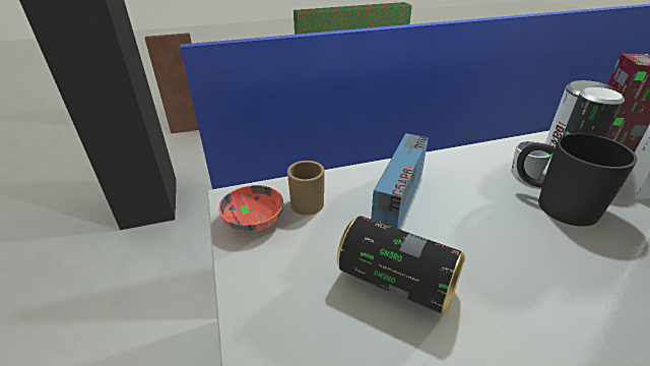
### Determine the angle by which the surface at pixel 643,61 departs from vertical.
88°

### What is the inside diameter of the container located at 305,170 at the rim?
4.2 centimetres

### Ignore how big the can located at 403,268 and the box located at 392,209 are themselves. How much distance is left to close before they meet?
3.2 centimetres

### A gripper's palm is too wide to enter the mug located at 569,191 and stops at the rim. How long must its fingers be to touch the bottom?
9.1 centimetres

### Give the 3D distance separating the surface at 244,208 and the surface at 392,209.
20.5 centimetres

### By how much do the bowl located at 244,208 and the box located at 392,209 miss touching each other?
11.5 centimetres

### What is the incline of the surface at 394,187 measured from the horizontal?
0°

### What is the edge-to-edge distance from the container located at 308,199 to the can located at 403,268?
8.4 centimetres

